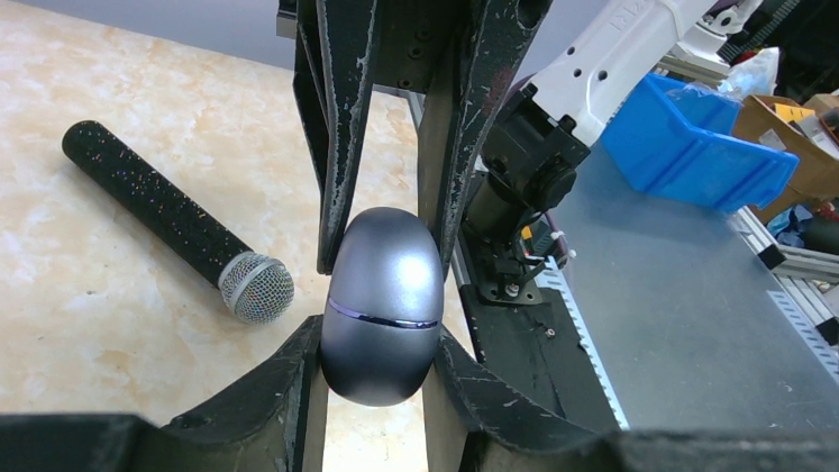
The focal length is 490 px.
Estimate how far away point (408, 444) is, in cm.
34.6
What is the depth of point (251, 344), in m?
0.36
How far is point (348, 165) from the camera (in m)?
0.13
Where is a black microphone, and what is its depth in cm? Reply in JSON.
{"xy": [176, 219], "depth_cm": 36.3}
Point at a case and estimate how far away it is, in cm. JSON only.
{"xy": [382, 303], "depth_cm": 10.8}
